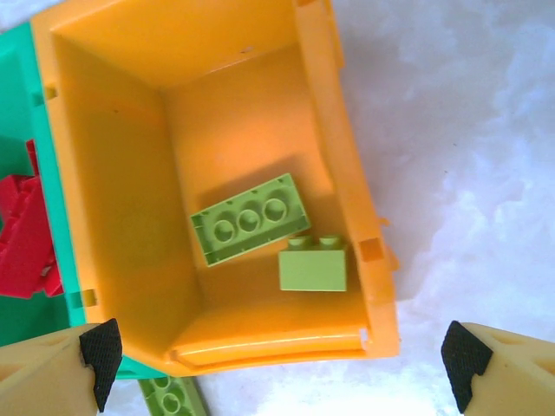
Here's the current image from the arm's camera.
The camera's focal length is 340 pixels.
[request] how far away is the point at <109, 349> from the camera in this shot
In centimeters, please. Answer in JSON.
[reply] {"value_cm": 8.9}
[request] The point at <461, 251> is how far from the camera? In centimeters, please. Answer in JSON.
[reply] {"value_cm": 17.4}
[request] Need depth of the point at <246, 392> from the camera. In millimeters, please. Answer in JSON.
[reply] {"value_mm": 210}
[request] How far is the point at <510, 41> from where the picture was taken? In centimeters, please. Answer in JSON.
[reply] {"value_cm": 16.4}
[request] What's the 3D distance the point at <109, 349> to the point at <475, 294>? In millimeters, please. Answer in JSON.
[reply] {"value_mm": 168}
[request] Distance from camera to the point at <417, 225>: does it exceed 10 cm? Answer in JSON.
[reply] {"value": true}
